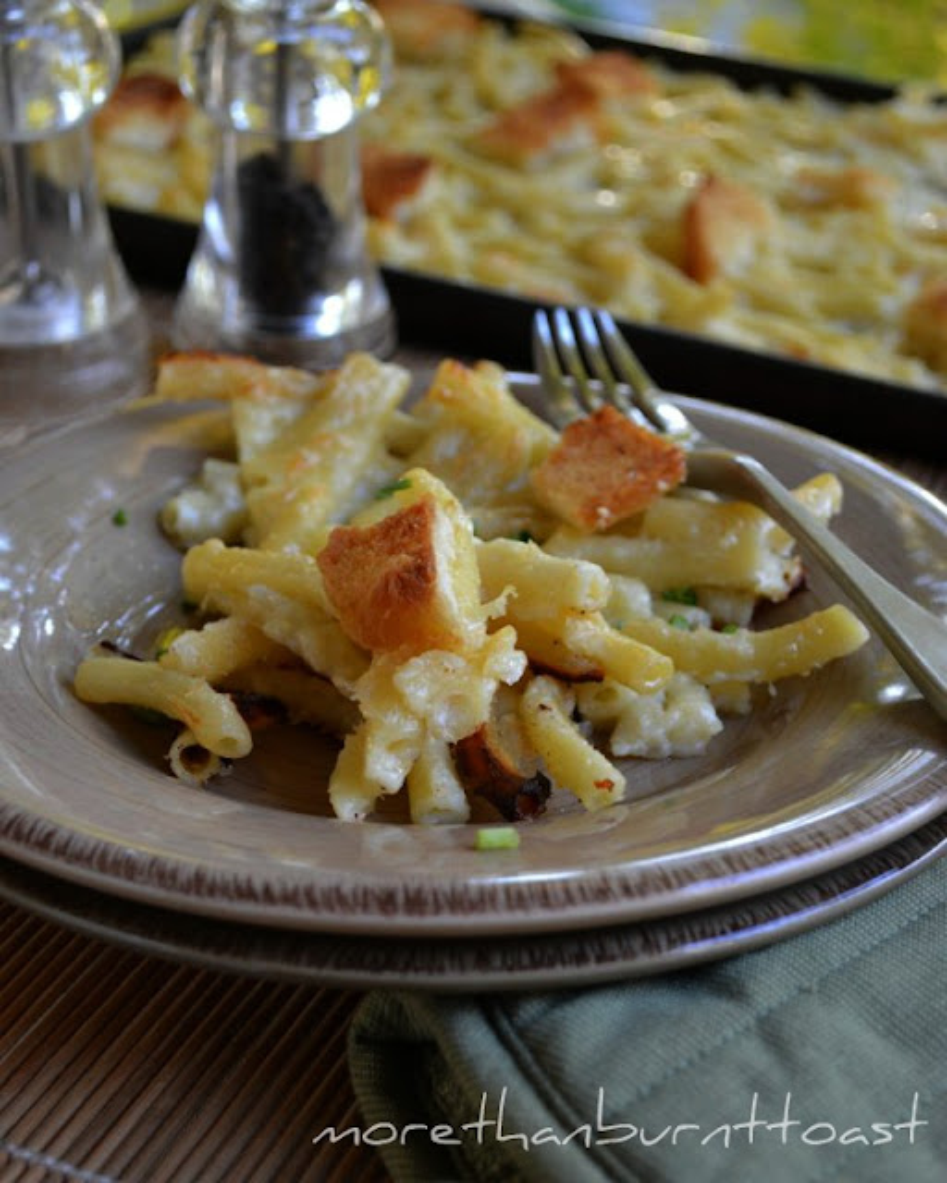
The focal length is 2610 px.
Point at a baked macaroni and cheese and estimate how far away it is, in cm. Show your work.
Location: (457, 592)
Opposite edges: (185, 564), (862, 631)
Size in the image = √((862 − 185)² + (631 − 564)²) = 680 px
Actual size ≈ 14.5 cm
Depth = focal length × actual size ÷ size in the image = 2610 × 14.5 ÷ 680 = 55.7 cm
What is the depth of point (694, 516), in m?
0.590
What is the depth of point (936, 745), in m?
0.521
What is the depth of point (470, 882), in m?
0.473
